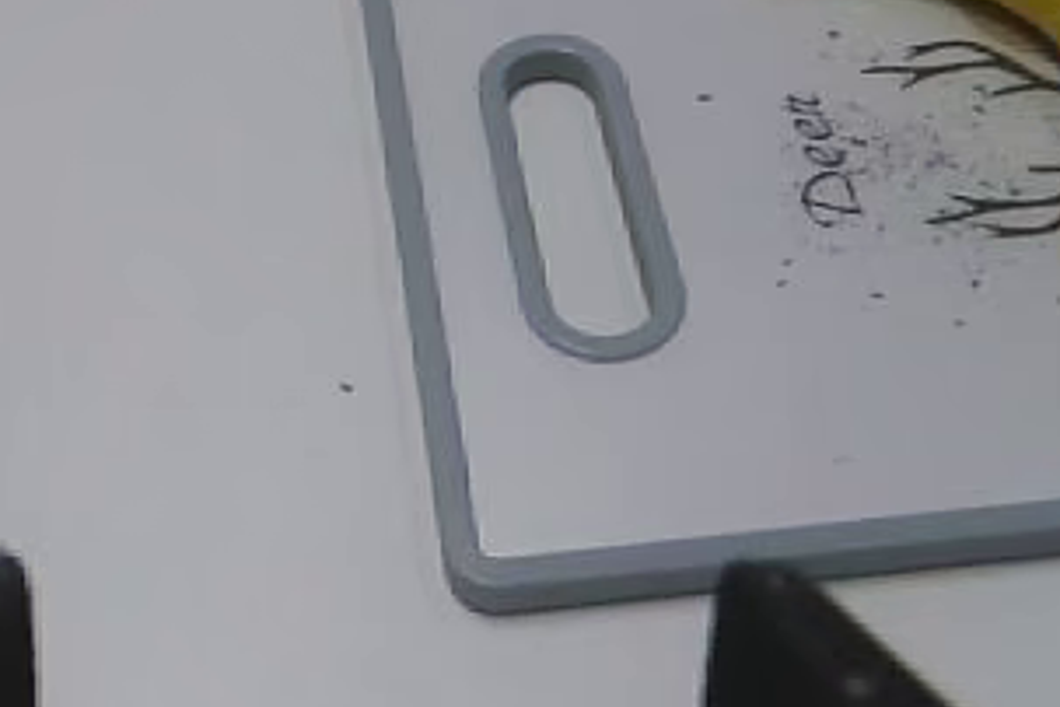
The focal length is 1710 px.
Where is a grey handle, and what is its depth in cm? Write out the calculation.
Pixel: (526, 61)
Endpoints: (507, 218), (651, 178)
Apparent size = sqrt((651 - 507)^2 + (218 - 178)^2) = 149 px
Real size ≈ 4.0 cm
Distance from the camera = focal length * real size / apparent size = 1710 * 4.0 / 149 = 45.9 cm
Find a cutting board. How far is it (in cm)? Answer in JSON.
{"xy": [925, 337], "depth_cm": 41.4}
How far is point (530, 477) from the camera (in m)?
0.393
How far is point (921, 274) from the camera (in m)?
0.425
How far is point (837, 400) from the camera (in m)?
0.403
